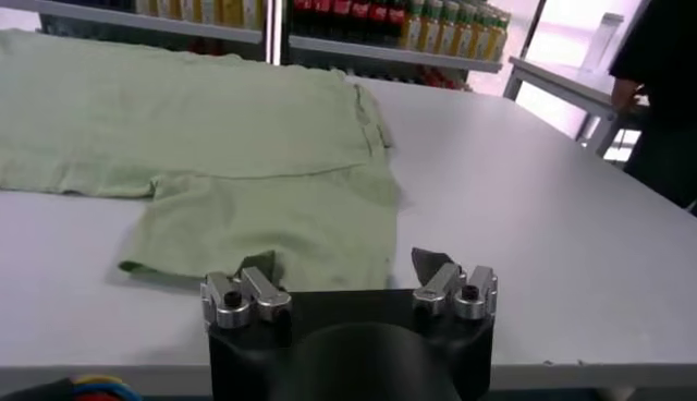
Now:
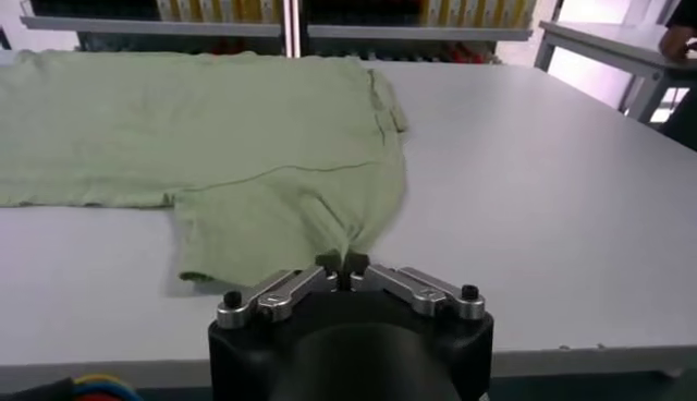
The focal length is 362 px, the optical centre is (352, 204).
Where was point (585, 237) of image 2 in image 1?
[560, 258]
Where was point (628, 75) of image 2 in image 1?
[584, 113]
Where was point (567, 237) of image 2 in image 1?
[545, 257]
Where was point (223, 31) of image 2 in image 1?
[202, 31]
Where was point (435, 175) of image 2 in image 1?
[420, 191]
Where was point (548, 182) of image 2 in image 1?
[525, 205]
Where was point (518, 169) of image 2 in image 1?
[498, 191]
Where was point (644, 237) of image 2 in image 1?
[611, 261]
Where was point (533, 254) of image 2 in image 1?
[514, 272]
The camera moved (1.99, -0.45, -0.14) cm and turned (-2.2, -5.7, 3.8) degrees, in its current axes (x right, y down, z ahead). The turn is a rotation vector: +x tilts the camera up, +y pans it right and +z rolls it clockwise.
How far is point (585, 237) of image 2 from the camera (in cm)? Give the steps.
Same point in image 1: (560, 258)
Lens distortion: small
With the camera's turn undone = (560, 258) rotated by (2.2, 5.7, -3.8) degrees = (613, 231)
Parallax in x = 613 - 585 = 28 px
Pixels from centre = 613 - 352 = 261 px
Depth = (focal length · move right - pixels from centre · move ahead) / parallax = (362 · 1.99 - 261 · (-0.14)) / 28 = (720.38 - (-36.54)) / 28 = 756.92 / 28 = 27.0 cm
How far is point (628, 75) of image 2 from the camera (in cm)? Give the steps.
Same point in image 1: (584, 113)
Lens distortion: small
With the camera's turn undone = (584, 113) rotated by (2.2, 5.7, -3.8) degrees = (634, 73)
Parallax in x = 634 - 628 = 6 px, too small to triangulate
Depth by eye ≈ 217.0 cm
